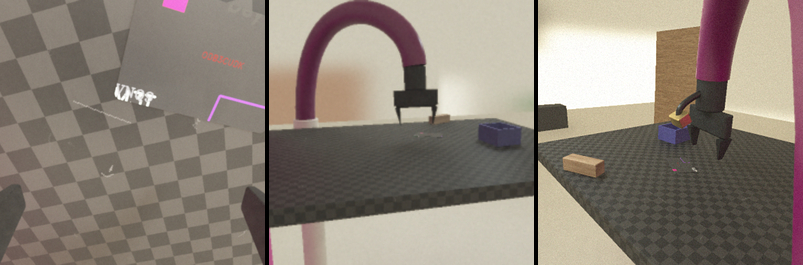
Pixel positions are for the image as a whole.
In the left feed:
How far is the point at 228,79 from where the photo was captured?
115 mm

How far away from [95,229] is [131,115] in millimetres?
94

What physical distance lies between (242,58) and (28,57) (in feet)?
0.329

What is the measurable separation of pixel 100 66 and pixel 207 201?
11.1 centimetres

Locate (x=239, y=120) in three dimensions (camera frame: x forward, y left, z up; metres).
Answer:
(0.126, -0.058, 0.007)

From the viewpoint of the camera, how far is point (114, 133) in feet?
0.428

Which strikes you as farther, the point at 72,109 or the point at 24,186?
the point at 24,186

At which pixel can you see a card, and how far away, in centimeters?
(211, 61), 11.0 centimeters

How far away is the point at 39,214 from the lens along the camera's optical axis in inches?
6.34

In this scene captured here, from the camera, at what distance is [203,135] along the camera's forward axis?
5.18 inches

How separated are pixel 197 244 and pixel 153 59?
14.5 cm

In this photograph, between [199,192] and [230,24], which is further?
[199,192]

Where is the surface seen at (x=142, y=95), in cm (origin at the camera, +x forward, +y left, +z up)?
(11.9, -0.5, 1.9)

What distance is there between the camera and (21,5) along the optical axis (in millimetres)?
100

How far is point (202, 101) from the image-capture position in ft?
0.395

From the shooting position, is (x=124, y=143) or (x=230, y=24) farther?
(x=124, y=143)

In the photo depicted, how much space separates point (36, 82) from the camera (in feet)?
0.380

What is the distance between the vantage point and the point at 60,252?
7.14 inches
